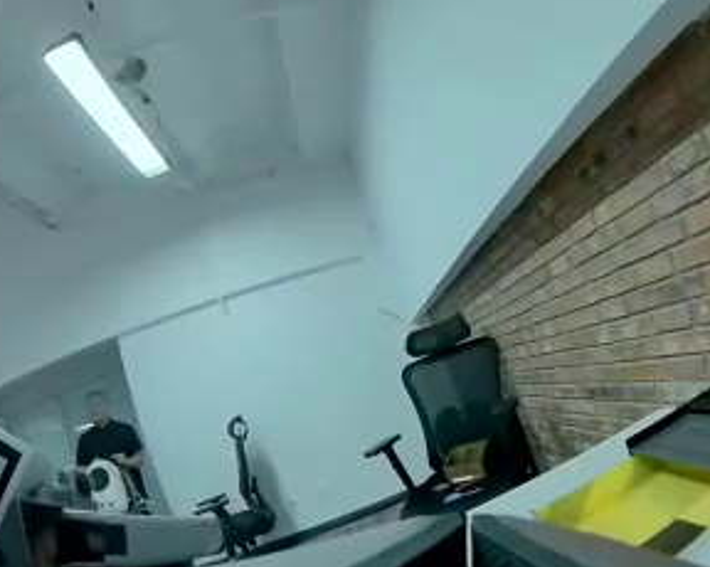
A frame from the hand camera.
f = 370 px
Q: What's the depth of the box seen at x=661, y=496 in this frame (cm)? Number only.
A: 34.8
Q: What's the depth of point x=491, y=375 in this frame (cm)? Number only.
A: 158.4
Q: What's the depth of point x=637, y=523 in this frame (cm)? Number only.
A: 32.9
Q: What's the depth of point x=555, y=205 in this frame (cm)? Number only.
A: 94.4
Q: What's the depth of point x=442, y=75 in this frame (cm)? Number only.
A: 115.1
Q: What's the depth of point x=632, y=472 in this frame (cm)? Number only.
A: 42.5
